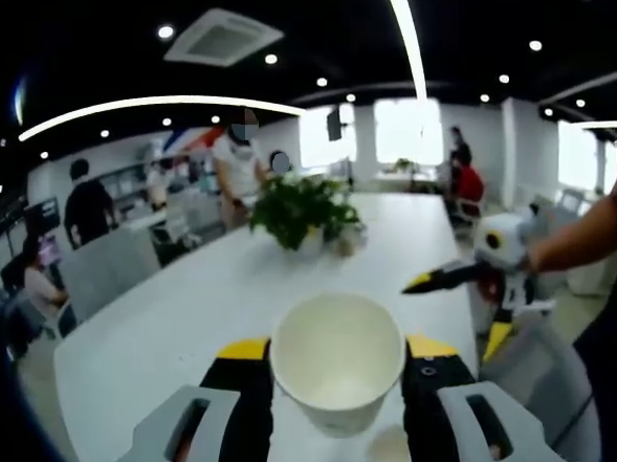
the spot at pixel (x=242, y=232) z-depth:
127.1 cm
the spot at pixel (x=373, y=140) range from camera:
516.0 cm
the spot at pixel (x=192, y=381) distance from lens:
34.0 cm
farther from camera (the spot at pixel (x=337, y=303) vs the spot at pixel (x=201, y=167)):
The spot at pixel (x=201, y=167)
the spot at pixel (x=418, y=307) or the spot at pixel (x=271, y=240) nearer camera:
The spot at pixel (x=418, y=307)
